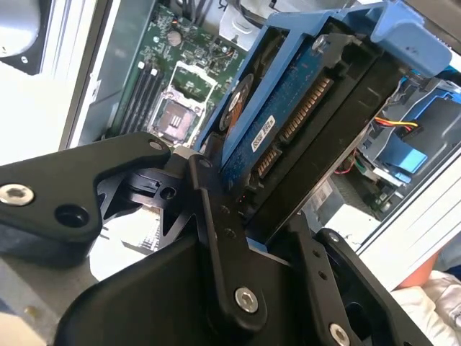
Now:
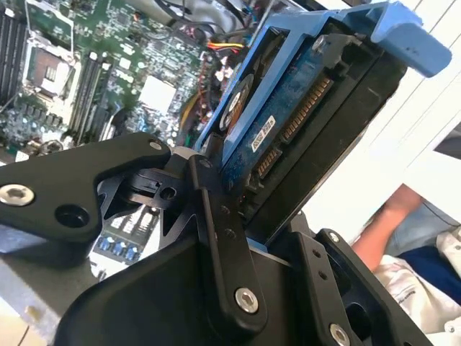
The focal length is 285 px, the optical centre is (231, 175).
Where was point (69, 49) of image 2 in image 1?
[197, 100]
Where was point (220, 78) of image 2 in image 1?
hidden
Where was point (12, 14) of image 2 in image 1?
[155, 73]
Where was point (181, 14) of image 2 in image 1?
hidden
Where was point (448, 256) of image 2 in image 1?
out of view
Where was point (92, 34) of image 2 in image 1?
[221, 88]
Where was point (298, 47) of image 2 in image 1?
on the gripper
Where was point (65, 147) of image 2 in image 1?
hidden
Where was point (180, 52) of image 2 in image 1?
hidden
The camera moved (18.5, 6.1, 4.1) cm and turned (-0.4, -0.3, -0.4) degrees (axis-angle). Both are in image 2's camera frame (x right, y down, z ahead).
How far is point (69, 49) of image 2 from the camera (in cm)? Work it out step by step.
Same point in image 1: (197, 100)
Lens distortion: small
Without the rotation = (197, 100) rotated by (0.4, 0.3, 0.4) degrees = (199, 98)
Parallax in x = 199 - 69 = 130 px
Pixels from centre = 199 - 231 = -32 px
Depth = (focal length · move right - pixels from centre · move ahead) / parallax = (285 · 18.5 - (-32) · 4.1) / 130 = (5272.5 - (-131.2)) / 130 = 5403.7 / 130 = 41.6 cm
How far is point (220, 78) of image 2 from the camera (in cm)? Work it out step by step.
Same point in image 1: hidden, so can't triangulate
Depth by eye ≈ 37.1 cm
